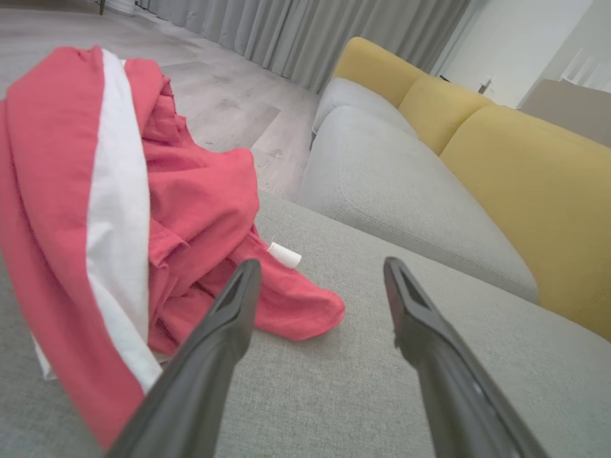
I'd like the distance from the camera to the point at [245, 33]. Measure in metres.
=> 3.19 metres
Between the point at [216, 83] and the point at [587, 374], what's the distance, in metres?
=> 2.28 metres
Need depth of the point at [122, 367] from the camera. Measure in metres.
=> 0.13 metres
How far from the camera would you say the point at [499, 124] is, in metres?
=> 1.22 metres
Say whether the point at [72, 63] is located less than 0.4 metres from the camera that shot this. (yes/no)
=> yes
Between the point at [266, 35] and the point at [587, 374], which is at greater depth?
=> the point at [266, 35]
